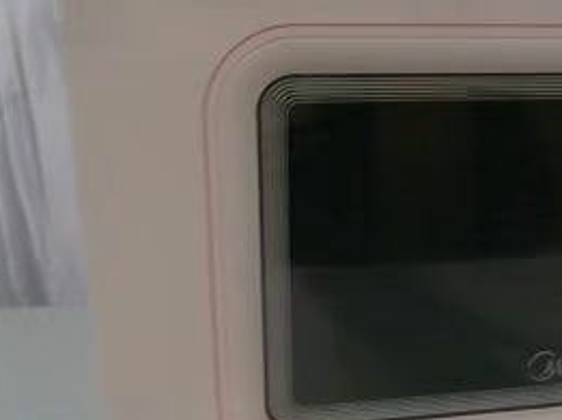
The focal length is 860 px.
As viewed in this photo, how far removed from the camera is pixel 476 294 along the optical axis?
295 millimetres

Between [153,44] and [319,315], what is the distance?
105 mm

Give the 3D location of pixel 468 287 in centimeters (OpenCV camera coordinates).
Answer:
(6.6, 2.7, 29.4)

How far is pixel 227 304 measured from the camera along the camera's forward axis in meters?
0.282

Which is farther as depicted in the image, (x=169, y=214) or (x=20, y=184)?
(x=20, y=184)

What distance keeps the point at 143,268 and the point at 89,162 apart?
0.121ft

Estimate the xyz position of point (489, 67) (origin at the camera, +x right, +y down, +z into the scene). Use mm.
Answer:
(65, -44, 260)

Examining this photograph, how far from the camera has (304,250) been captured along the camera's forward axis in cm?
28.3

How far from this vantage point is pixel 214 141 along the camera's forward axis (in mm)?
261

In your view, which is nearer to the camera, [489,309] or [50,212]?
[489,309]

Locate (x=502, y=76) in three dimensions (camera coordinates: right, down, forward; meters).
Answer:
(0.070, -0.042, 0.264)

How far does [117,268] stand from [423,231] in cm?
9.9

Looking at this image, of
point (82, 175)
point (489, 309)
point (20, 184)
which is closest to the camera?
point (82, 175)

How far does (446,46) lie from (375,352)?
0.362 feet

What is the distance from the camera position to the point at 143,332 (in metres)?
0.281

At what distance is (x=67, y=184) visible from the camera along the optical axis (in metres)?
0.646

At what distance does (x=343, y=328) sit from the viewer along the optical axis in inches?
11.60

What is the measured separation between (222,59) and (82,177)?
5.5cm

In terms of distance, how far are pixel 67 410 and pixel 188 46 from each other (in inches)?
11.04

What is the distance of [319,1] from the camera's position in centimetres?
24.8

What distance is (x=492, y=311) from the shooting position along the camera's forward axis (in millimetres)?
298

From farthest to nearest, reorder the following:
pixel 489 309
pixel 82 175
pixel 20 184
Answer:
pixel 20 184, pixel 489 309, pixel 82 175
